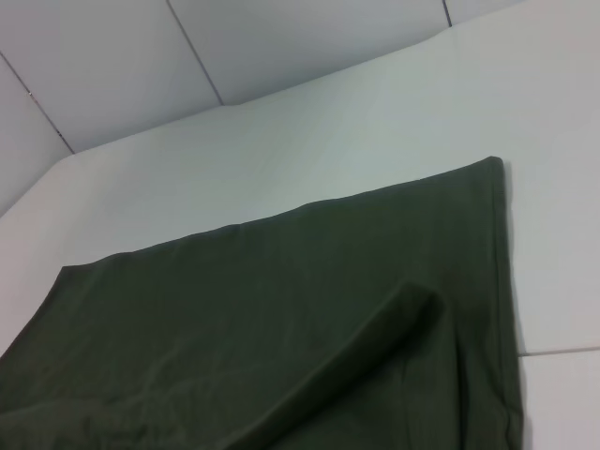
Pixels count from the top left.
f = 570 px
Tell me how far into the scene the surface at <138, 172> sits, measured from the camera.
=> 0.874 m
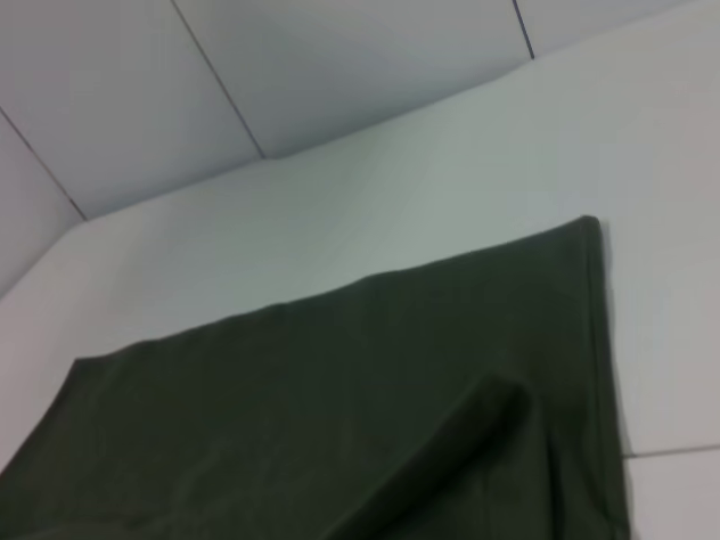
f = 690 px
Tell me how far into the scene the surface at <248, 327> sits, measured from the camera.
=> 0.600 m
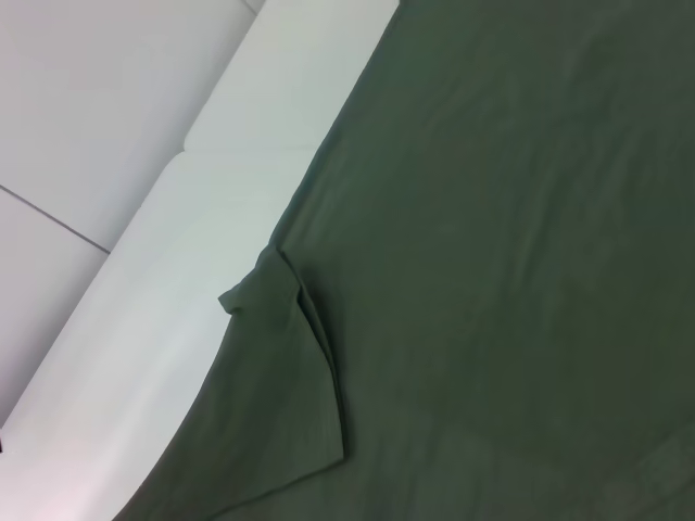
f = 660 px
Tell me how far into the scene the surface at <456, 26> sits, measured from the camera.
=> 0.571 m
